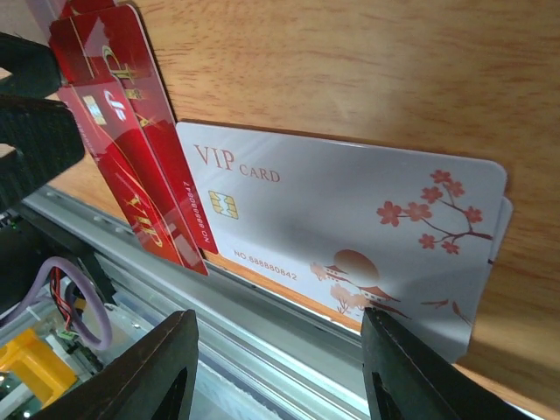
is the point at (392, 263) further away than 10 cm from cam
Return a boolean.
False
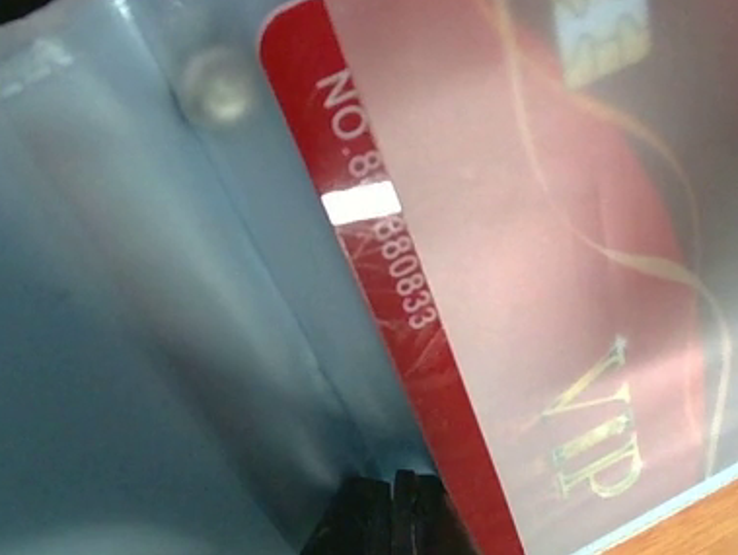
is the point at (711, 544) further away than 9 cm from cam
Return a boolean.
True
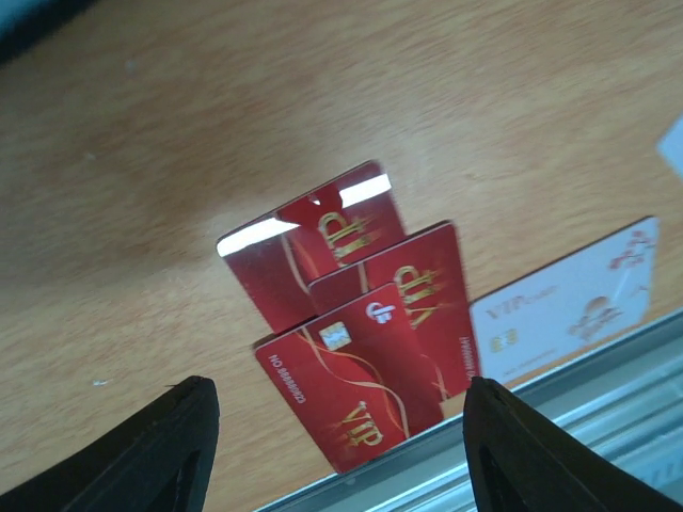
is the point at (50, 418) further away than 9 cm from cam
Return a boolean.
True
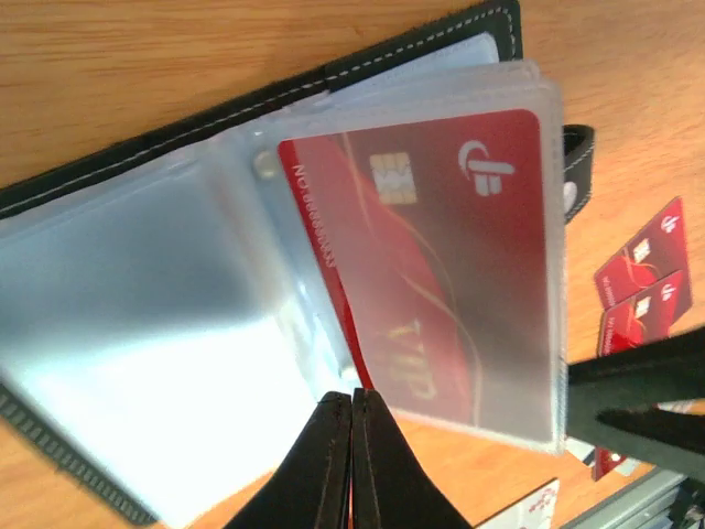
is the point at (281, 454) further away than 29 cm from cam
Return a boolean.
False
